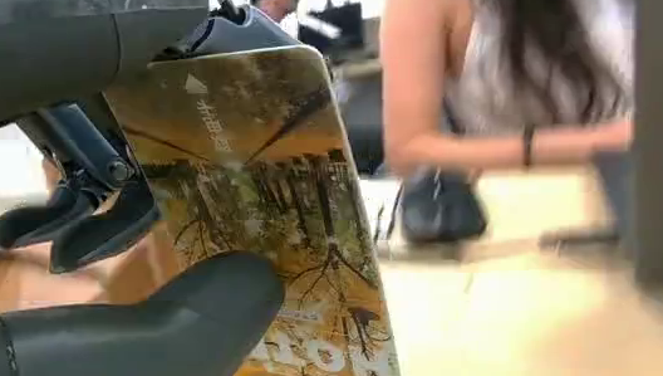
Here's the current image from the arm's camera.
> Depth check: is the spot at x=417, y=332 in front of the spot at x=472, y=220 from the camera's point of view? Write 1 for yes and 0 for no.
1
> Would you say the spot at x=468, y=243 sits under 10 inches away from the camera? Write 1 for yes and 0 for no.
0
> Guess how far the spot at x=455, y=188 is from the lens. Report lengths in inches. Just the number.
16.4
